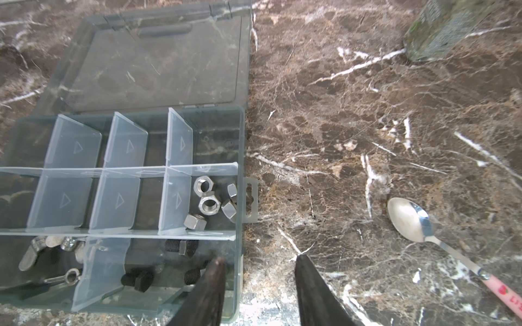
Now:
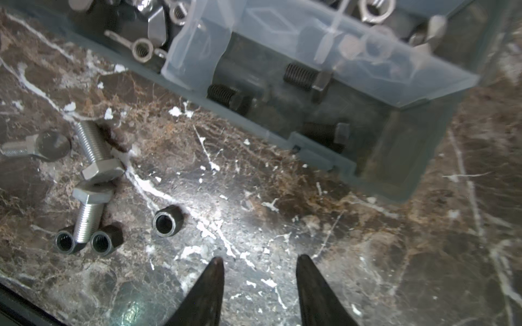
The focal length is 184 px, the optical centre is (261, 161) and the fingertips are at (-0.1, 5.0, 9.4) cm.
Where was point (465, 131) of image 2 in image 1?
[287, 225]
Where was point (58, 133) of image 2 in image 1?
out of view
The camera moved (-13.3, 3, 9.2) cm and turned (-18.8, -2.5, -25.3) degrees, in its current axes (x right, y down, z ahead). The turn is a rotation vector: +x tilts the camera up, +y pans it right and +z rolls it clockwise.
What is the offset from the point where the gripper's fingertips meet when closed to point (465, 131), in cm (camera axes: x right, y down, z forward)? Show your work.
Same point in image 1: (287, 225)
Lens distortion: small
Without the rotation = (287, 225) rotated by (18.8, 2.5, 25.3) degrees = (278, 170)
Shift in x = 278 - 465 = -187 px
Pixels from centre = 278 - 261 = 17 px
Depth = (focal length × move right - pixels from centre × move ahead) / shift = (184 × (-13.3) - 17 × 9.2) / (-187) = (-2447.2 - 156.4) / (-187) = -2603.6 / (-187) = 13.9 cm
Right of the camera ≈ 15.5 cm
Down from the camera ≈ -2.1 cm
Offset = (right, down, depth) - fingertips = (15.5, -2.1, 13.9) - (-0.1, 5.0, 9.4) = (15.6, -7.1, 4.5) cm
Between the fingers? no
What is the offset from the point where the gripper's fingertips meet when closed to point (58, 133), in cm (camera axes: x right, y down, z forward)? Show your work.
Same point in image 1: out of view, so can't triangulate
Depth ≈ 16.1 cm
Right of the camera ≈ -17.9 cm
Down from the camera ≈ -2.3 cm
Offset = (right, down, depth) - fingertips = (-17.9, -2.3, 16.1) - (-0.1, 5.0, 9.4) = (-17.8, -7.3, 6.7) cm
Between the fingers? no
